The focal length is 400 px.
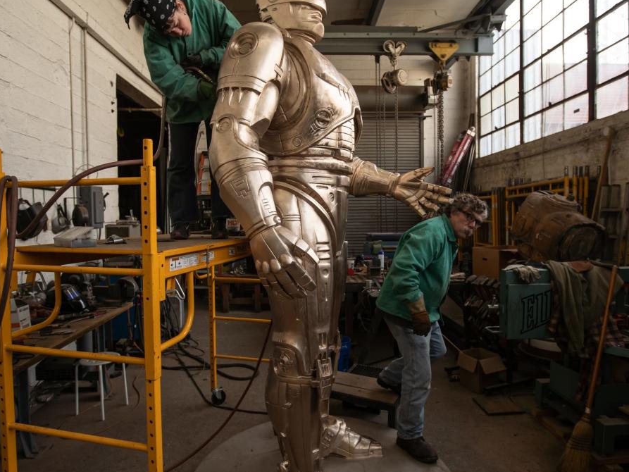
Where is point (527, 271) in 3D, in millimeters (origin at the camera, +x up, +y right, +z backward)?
(-216, 1302, -2463)

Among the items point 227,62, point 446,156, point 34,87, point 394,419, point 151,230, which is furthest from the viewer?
point 446,156

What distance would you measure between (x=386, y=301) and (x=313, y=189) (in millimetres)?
1049

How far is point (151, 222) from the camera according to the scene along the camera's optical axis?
130cm

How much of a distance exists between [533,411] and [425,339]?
138 cm

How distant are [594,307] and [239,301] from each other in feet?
15.7

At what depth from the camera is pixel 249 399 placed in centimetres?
329

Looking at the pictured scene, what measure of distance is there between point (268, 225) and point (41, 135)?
3.12 meters

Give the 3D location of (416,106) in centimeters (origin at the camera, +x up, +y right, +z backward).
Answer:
(260, 205, -806)

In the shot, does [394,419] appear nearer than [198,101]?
No

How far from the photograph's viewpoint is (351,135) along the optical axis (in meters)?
1.88

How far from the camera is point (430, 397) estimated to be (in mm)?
3377

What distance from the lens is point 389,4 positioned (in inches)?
262

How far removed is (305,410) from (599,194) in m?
4.45

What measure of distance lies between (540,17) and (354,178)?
6.19 meters

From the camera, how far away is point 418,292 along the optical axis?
7.34ft

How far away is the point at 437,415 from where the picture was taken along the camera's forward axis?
307 cm

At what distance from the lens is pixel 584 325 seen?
2.47m

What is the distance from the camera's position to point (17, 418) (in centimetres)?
246

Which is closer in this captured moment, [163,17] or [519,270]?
[163,17]

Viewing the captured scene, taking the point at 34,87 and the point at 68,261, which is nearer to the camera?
the point at 68,261

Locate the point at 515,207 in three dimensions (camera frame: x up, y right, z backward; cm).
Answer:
(47, 329, -659)

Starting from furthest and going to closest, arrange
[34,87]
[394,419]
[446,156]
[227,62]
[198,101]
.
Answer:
[446,156], [34,87], [394,419], [198,101], [227,62]
